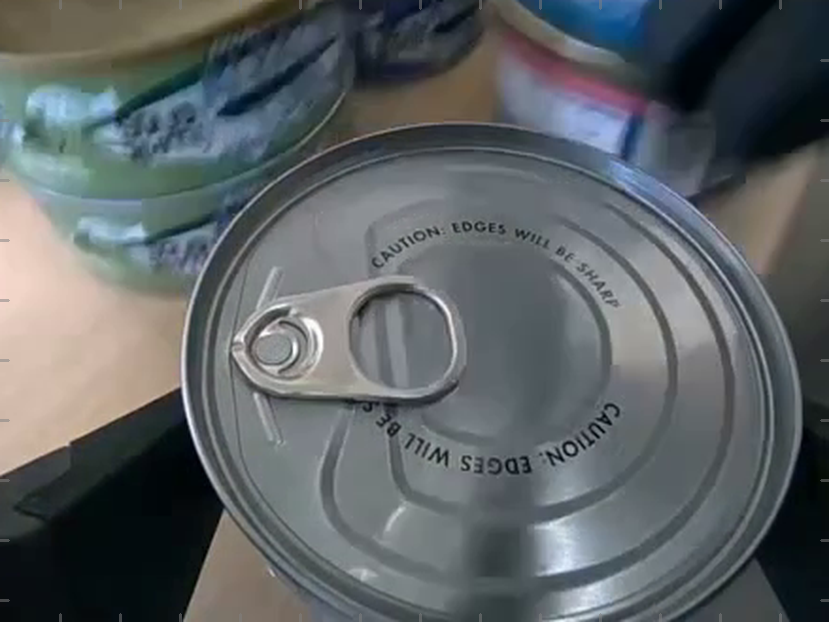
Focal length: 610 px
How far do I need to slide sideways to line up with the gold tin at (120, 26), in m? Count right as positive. -0.064
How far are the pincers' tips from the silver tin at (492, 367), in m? 0.023
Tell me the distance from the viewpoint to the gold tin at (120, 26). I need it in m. 0.109
